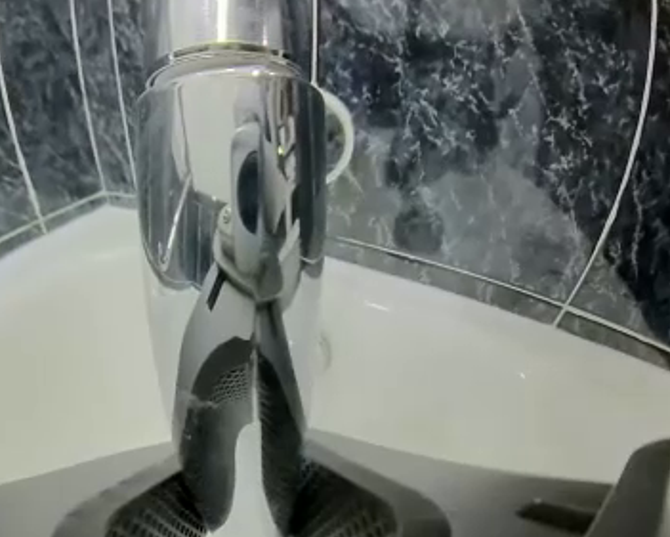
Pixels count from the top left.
**How far off is pixel (58, 409) from whoever took this picture? Give it in metres. Roughly is fine.**
0.12

**From this vantage point, how far off is pixel (125, 153)? Give it in metres. Roughly is fine.**
0.28

**Tell me the distance from the viewpoint to pixel (378, 203). Give it in metres. Roughly is fine.**
0.24

**How far from the camera would you say pixel (481, 325) is? Give it in metres. Roughly is fine.**
0.24

**From the camera, how far is pixel (2, 320)? Give it in metres. Roughly is fine.**
0.15

**What is the depth value of pixel (430, 255)? Give it in metres. Roughly is fine.**
0.25

